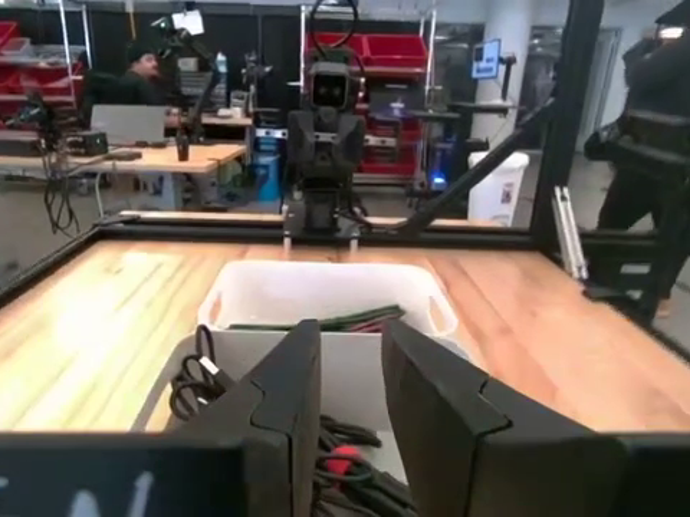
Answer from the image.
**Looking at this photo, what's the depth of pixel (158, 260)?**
0.661 m

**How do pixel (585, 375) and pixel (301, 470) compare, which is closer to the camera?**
Pixel (301, 470)

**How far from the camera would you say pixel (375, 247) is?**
0.757 m

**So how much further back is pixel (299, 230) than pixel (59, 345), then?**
0.312 m

